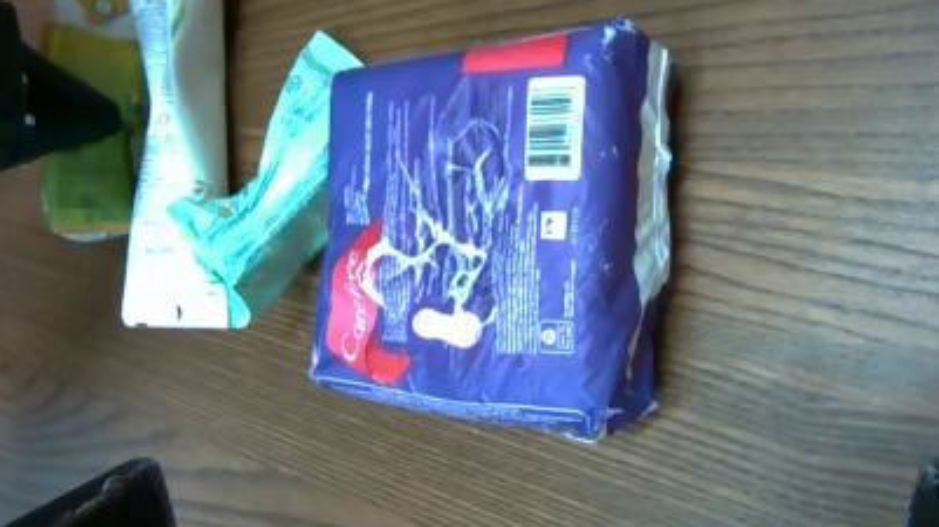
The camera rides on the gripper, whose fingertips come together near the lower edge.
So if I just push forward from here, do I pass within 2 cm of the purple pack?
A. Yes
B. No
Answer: B
